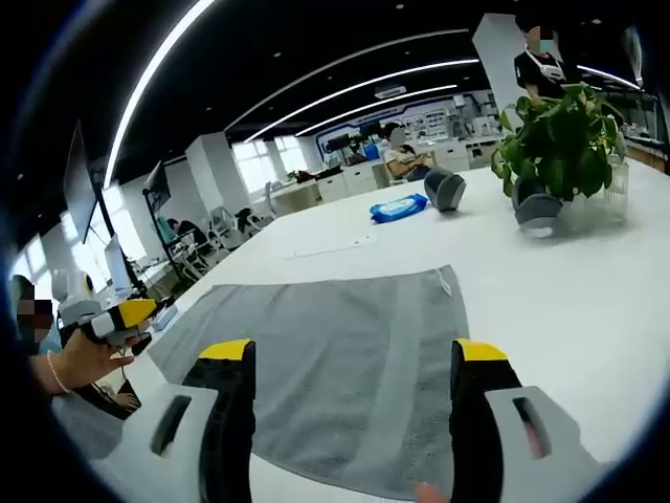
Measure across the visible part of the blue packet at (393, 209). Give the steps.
True size ≈ 17.7 cm
Opposite edges: (372, 216), (428, 200)
Size in the image = √((428 - 372)² + (216 - 200)²) = 58 px
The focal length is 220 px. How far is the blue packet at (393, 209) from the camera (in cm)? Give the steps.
Distance = focal length × true size / size in the image = 220 × 17.7 / 58 = 67.1 cm
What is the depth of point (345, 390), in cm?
21.1
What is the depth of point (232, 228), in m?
3.750
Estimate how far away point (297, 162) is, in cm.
603.4
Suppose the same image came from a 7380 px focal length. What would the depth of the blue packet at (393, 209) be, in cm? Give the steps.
Distance = focal length × true size / size in the image = 7380 × 17.7 / 58 = 2252.2 cm
